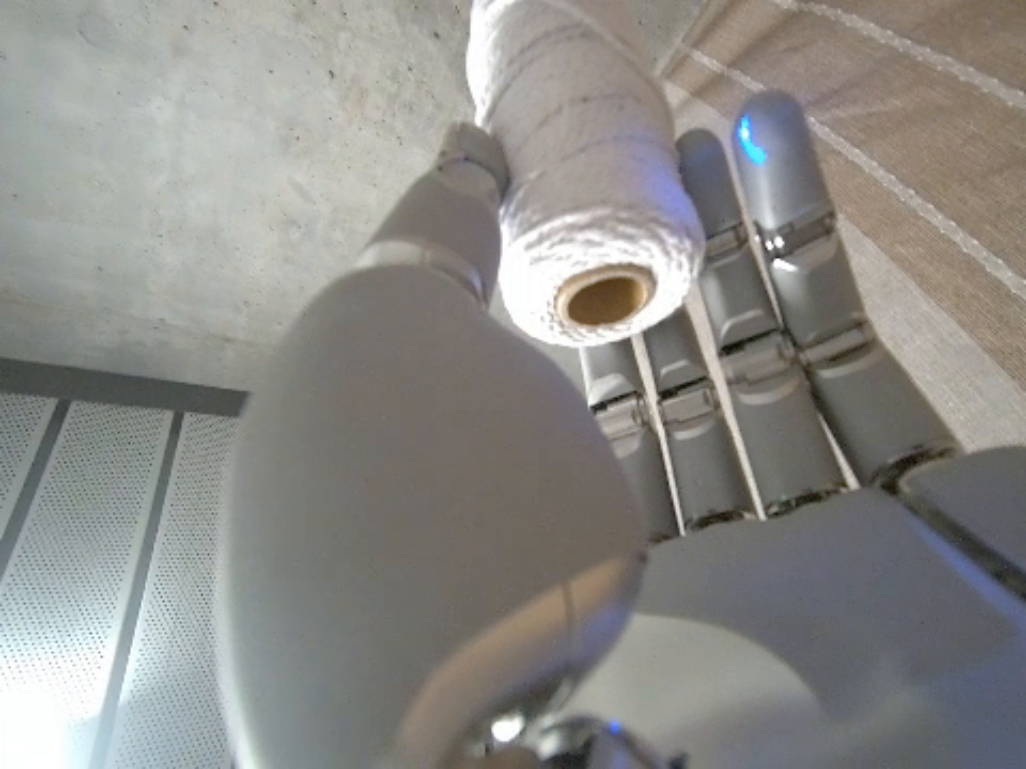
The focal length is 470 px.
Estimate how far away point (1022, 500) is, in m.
0.06
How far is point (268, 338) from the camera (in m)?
1.10
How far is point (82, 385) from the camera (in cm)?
99.2
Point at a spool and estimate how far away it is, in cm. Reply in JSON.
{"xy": [584, 182], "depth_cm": 10.3}
